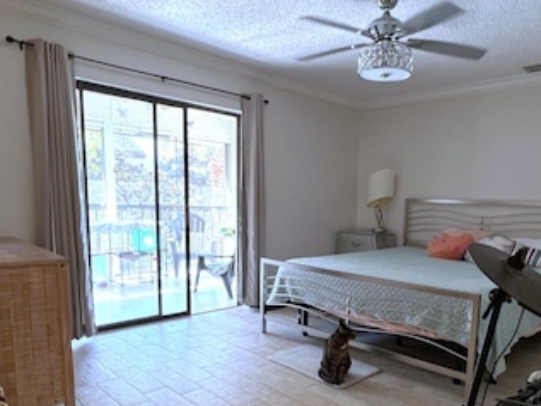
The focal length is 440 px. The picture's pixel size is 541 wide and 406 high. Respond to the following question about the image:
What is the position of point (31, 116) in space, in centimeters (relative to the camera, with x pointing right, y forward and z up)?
(-168, 365, 57)

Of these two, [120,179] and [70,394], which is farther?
[120,179]

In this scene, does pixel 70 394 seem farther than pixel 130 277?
No

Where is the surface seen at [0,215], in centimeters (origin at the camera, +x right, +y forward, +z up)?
(-188, 352, -14)

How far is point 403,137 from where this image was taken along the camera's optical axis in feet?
17.7

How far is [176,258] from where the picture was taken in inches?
184

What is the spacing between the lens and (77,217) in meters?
3.69

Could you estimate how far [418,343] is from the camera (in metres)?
3.36

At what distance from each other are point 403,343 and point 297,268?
3.56 ft

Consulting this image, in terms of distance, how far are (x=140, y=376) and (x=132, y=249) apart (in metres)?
1.95

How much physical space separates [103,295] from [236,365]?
224 cm

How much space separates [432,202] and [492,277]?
4.14m

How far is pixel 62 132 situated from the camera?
3646mm

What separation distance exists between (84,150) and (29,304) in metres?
1.84

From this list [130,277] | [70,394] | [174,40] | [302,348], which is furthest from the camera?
[130,277]

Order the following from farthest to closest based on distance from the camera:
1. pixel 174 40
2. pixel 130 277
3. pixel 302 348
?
pixel 130 277 → pixel 174 40 → pixel 302 348

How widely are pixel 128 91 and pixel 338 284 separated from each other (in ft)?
8.13

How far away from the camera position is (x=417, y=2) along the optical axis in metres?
2.90

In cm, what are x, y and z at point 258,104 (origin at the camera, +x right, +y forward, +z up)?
(-7, 480, 96)

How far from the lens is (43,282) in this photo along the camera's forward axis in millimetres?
2364

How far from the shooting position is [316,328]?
3.88 meters

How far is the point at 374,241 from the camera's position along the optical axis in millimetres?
5139

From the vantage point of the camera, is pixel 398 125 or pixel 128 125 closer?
pixel 128 125
